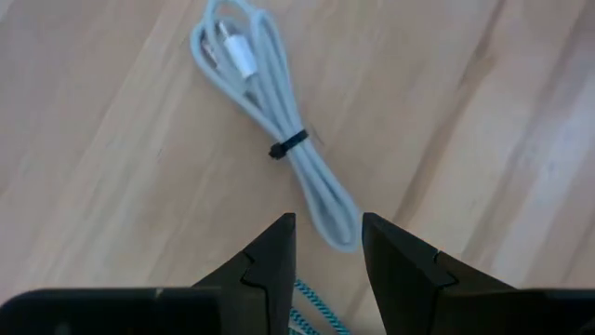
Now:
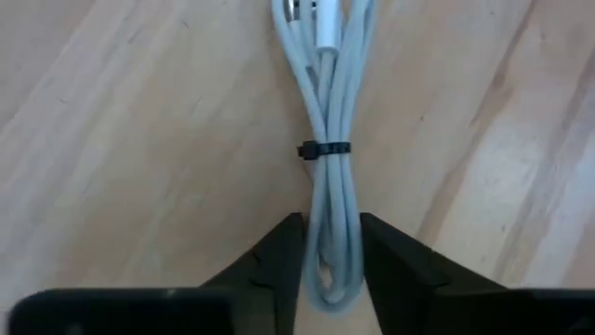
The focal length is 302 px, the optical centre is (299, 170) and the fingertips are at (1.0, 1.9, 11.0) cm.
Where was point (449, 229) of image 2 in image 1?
[432, 196]
